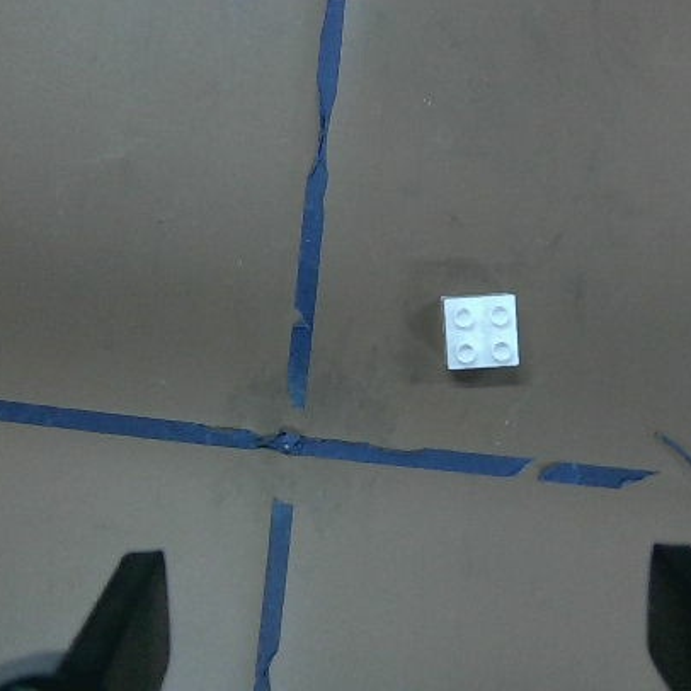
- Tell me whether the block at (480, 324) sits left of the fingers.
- no
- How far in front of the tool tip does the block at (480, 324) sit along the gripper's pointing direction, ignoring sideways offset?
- 193mm
